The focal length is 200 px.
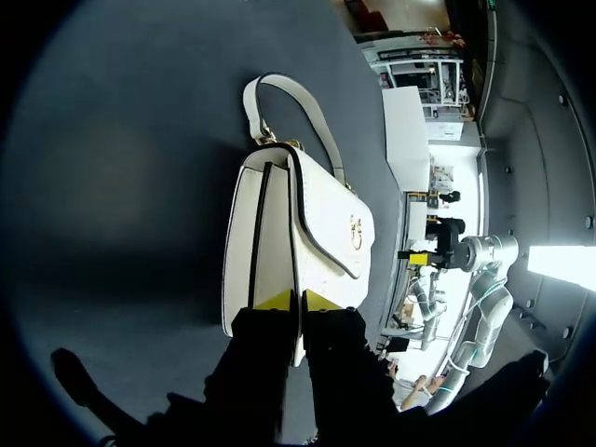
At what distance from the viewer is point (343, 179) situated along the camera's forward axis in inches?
10.83

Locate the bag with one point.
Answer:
(307, 224)

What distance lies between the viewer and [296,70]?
0.193 m

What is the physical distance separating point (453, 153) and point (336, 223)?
6.084 meters

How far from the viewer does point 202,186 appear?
125 millimetres

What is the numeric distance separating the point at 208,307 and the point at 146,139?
0.420 feet

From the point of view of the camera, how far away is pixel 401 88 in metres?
0.547

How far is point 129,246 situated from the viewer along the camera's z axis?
0.085 meters

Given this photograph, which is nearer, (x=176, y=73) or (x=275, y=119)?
(x=176, y=73)

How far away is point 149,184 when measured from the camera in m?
0.094

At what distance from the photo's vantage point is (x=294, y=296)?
0.106 m

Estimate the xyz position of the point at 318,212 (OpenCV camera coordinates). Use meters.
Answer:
(0.013, -0.006, 0.123)

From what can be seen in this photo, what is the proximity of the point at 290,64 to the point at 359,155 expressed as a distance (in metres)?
0.237

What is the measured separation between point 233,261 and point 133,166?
0.318 feet

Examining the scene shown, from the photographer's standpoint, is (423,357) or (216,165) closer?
(216,165)

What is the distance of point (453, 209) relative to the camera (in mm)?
4207

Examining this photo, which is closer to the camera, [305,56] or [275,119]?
[275,119]

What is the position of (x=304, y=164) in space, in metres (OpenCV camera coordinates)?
(0.004, -0.036, 0.118)
